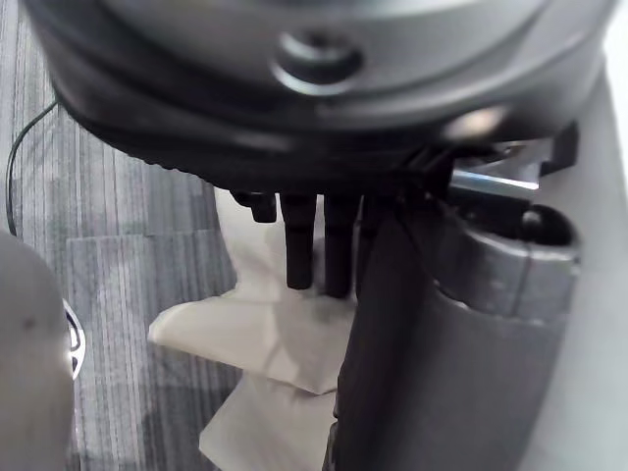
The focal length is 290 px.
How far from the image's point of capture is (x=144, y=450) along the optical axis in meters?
0.467

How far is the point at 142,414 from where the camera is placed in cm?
47.5

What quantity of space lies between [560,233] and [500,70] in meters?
0.027

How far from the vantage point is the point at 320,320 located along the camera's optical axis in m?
0.159

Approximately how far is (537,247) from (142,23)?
6.5cm

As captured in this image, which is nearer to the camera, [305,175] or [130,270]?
[305,175]

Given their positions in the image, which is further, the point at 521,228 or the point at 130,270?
the point at 130,270

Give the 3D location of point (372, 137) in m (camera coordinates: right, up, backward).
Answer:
(0.008, 0.020, -0.051)

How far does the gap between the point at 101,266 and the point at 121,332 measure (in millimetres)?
116

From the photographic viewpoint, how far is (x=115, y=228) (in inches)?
20.17

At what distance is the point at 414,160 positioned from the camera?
56 millimetres

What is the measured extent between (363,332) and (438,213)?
0.030 m

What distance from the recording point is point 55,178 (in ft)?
1.586

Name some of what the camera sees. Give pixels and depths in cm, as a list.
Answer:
- grey floor [119,246]: 51.1 cm

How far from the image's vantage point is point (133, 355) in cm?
49.4

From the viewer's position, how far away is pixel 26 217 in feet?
1.509

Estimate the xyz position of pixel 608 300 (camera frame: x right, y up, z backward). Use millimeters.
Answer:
(65, -11, -67)
